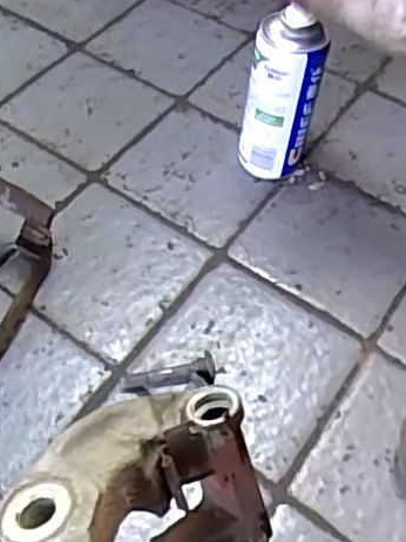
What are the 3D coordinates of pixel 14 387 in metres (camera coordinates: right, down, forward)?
(-0.153, 0.094, 0.559)

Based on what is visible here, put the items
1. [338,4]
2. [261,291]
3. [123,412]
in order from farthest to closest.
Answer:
1. [261,291]
2. [338,4]
3. [123,412]

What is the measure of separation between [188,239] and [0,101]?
0.949ft

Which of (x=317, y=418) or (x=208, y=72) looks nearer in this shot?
(x=317, y=418)

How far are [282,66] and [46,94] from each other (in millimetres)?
298

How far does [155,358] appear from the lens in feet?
1.91

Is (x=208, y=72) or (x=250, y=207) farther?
(x=208, y=72)

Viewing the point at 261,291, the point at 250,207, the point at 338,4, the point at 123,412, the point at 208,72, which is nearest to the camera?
the point at 123,412

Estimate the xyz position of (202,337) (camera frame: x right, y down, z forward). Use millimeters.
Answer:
(-2, 56, 598)

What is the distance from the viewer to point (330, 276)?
0.65 metres

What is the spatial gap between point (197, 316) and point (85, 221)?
0.15m

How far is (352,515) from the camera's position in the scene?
1.737ft

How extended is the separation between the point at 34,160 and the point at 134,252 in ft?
0.52

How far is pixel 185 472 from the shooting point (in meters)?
0.27

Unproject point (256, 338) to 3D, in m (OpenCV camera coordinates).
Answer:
(0.044, 0.056, 0.599)

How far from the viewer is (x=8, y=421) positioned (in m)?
0.55

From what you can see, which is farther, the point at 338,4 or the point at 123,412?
the point at 338,4

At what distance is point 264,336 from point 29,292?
21.0 centimetres

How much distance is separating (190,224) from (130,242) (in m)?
0.06

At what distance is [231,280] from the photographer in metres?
0.63

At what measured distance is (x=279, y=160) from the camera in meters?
0.69

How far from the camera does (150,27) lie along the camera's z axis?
849 mm

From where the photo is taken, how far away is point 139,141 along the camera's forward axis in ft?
2.39
